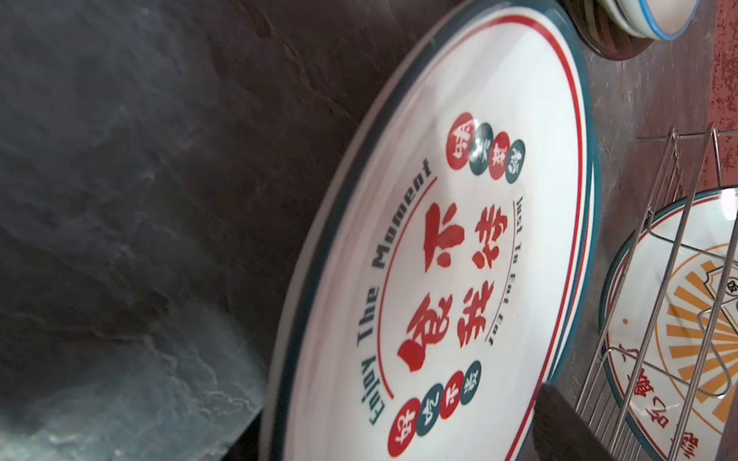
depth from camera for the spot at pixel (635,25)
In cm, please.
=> 14.8 centimeters
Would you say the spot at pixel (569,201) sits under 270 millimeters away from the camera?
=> yes
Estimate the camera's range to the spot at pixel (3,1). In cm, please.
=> 7.6 centimeters
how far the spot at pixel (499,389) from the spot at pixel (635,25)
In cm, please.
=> 17.5 centimeters
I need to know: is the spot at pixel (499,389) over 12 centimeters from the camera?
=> yes
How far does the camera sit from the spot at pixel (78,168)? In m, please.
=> 0.090 meters
